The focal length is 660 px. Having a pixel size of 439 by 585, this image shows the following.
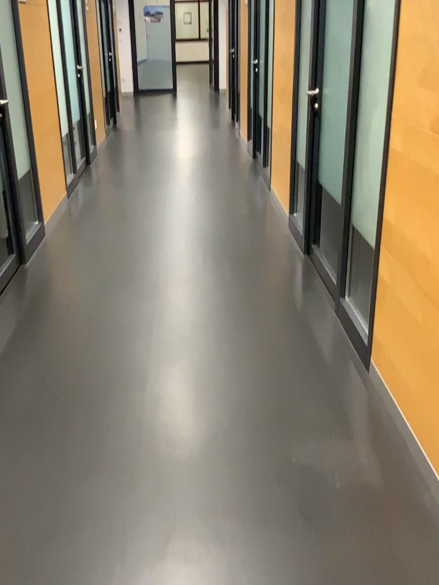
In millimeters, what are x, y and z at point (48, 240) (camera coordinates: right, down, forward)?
(-1210, -372, 4591)

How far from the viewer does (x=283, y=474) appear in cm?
221

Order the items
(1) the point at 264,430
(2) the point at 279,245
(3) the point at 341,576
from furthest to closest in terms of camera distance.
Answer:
1. (2) the point at 279,245
2. (1) the point at 264,430
3. (3) the point at 341,576

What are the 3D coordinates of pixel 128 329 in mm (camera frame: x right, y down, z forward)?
(-454, 184, 3270)

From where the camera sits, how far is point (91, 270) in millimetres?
4042

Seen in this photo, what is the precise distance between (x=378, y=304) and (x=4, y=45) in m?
2.90

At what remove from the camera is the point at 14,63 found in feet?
13.6

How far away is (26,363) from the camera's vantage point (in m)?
2.96

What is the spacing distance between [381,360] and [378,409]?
0.21 m

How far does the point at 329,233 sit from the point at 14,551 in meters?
2.22

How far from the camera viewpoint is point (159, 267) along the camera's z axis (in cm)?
406

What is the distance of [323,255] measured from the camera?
12.0 feet

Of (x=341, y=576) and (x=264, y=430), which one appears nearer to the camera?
(x=341, y=576)

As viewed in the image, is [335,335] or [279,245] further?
[279,245]

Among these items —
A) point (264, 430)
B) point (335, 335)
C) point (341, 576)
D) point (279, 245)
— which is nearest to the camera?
point (341, 576)

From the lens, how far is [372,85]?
8.65 ft

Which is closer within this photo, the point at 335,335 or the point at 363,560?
the point at 363,560

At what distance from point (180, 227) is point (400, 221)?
8.65ft

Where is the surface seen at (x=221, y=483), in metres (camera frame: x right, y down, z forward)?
(0.00, 0.62, 2.16)

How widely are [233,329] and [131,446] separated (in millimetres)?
1049

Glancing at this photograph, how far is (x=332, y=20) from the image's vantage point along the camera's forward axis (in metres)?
3.13

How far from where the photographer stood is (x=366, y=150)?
2755 mm

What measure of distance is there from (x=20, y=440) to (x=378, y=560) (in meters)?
1.30
